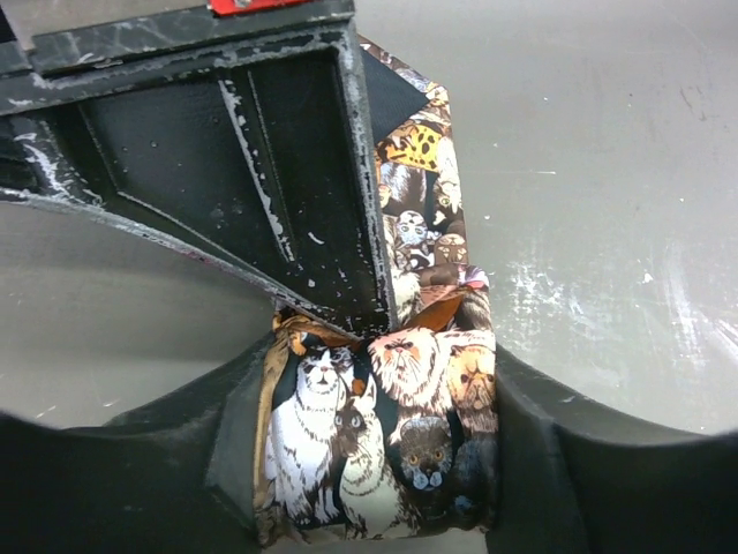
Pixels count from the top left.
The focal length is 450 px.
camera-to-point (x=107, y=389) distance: 14.5 centimeters
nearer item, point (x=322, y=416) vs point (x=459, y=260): point (x=322, y=416)
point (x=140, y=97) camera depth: 7.8 centimeters
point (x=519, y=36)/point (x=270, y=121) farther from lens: point (x=519, y=36)
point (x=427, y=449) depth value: 9.5 centimeters
